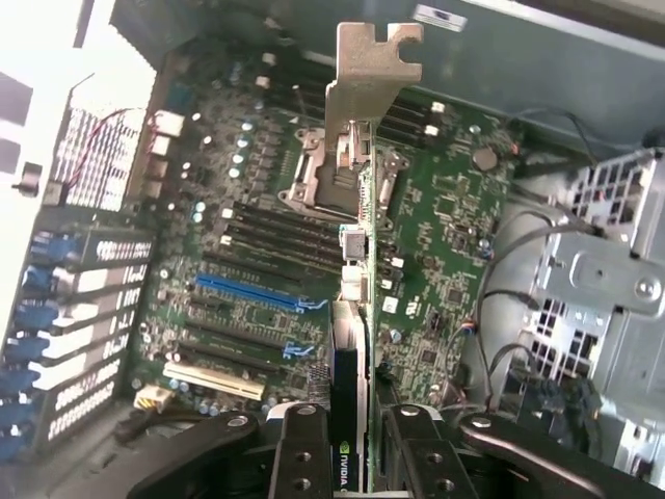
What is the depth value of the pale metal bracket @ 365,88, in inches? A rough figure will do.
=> ~5in
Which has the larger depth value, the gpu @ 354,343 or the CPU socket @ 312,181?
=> the CPU socket
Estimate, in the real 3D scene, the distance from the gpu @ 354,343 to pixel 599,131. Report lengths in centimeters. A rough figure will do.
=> ~32cm
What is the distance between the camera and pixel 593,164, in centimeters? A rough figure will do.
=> ~35cm
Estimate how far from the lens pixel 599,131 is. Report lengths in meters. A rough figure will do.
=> ~0.34m
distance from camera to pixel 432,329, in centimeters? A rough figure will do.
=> ~35cm
